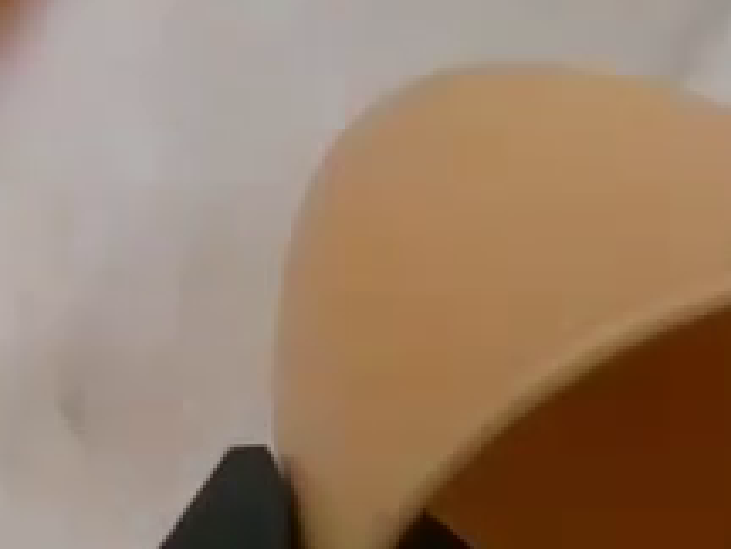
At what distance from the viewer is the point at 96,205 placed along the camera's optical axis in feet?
0.89

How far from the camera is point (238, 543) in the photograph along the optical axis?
0.08 m

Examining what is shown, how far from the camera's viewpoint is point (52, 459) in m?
0.27

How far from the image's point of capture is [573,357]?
7.3cm

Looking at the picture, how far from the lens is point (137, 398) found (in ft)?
0.89

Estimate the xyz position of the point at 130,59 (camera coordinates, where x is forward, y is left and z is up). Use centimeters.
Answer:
(27.3, 6.0, 5.4)

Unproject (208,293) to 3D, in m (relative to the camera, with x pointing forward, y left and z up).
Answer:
(0.277, 0.041, -0.005)

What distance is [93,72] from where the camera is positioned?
0.886 ft

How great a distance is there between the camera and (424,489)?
0.07 metres

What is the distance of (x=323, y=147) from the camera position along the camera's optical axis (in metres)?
0.28

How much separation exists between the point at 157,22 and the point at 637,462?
179mm

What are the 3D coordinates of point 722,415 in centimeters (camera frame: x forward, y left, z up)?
(14.3, -4.3, -1.8)

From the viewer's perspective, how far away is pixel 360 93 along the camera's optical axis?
28.8 centimetres
